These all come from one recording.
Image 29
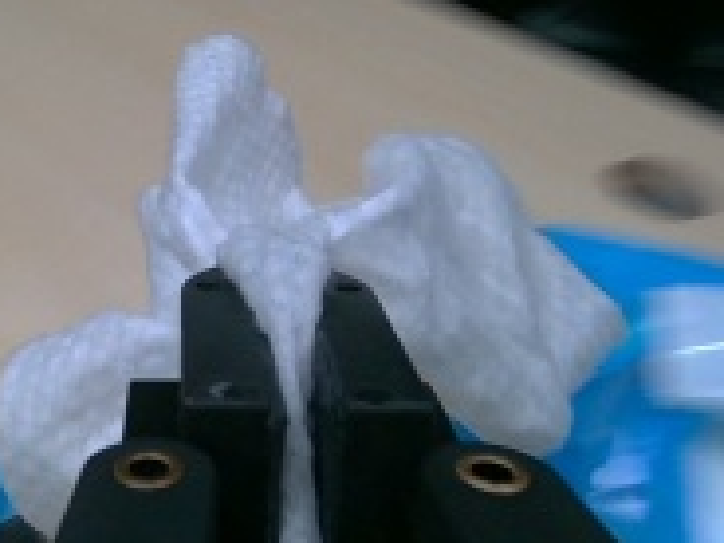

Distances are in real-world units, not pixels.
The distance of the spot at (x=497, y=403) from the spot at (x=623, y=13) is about 180.4 cm.
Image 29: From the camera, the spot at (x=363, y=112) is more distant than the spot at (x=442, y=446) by 38.3 cm.
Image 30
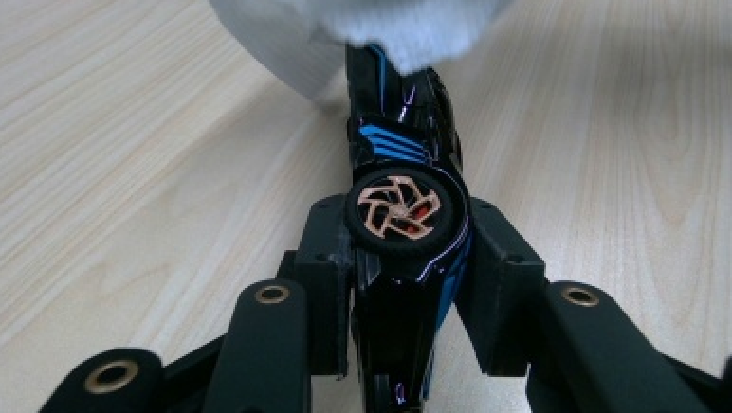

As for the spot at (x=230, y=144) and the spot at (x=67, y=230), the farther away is the spot at (x=230, y=144).
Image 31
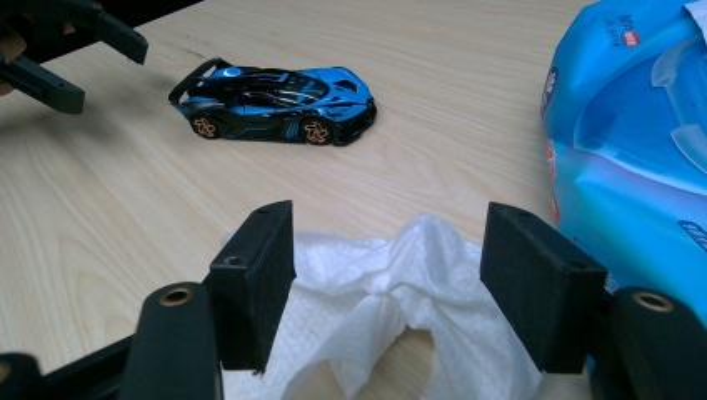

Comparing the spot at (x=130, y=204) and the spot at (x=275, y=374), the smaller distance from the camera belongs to the spot at (x=275, y=374).
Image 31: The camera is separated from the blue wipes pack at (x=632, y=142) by 13.5 cm.
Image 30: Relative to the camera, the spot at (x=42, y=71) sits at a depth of 22.0 cm.
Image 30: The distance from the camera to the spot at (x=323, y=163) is 17.9 cm.
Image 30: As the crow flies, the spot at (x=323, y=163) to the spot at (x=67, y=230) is 10.3 cm.
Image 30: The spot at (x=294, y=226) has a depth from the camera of 15.9 cm.
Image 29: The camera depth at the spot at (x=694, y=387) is 25.2 cm.
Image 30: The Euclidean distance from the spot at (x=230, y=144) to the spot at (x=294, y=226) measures 5.6 cm.
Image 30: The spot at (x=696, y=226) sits 16.0 cm from the camera.
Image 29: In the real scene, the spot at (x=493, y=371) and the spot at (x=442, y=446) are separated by 5.7 cm, point to point.
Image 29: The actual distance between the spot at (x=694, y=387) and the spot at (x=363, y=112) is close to 25.3 cm.
